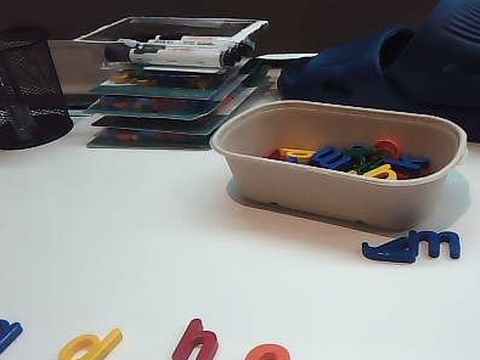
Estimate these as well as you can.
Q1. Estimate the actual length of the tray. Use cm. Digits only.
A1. 16.5

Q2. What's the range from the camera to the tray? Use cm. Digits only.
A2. 37.2

